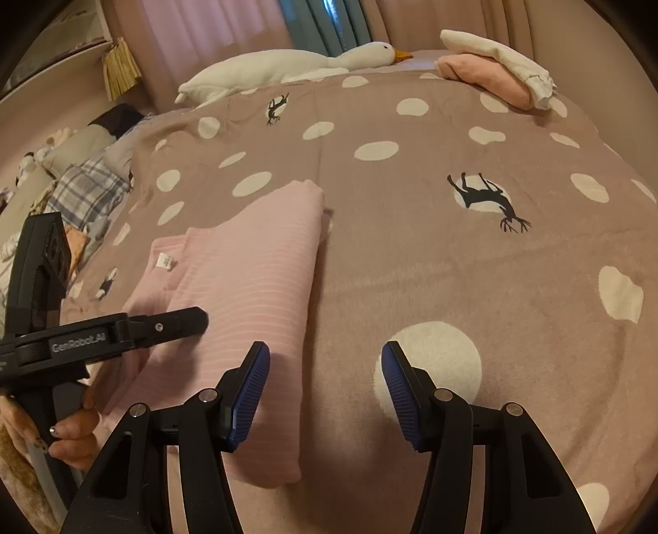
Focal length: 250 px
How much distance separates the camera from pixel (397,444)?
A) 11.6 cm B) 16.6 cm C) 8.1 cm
A
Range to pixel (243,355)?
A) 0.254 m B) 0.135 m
B
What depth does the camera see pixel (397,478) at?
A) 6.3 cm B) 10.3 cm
B
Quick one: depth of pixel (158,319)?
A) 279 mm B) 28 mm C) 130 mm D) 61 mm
C
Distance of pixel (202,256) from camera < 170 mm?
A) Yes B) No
B
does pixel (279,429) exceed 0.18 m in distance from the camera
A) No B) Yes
A
